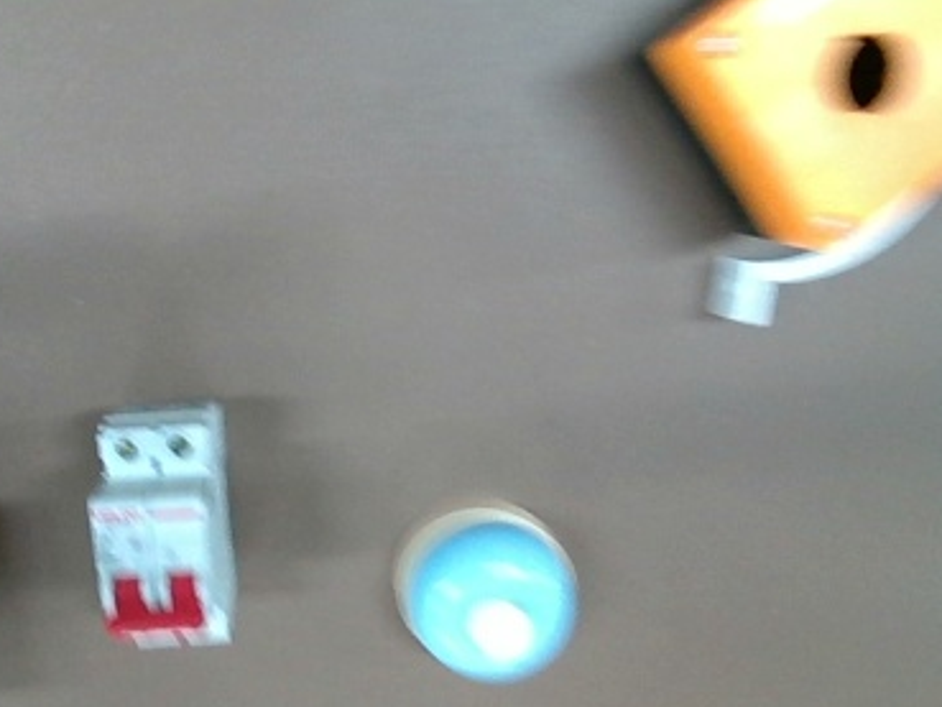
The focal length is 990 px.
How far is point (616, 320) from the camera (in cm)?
35.6
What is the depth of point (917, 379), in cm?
36.3
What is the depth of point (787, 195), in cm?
28.4
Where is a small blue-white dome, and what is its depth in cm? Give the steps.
Position in the image: (486, 590)
Edges: (423, 526), (555, 658)
Size in pixels = √((555 − 423)² + (658 − 526)²) = 187 px
Real size ≈ 6.8 cm
Distance = focal length × real size ÷ size in pixels = 990 × 6.8 ÷ 187 = 36.0 cm
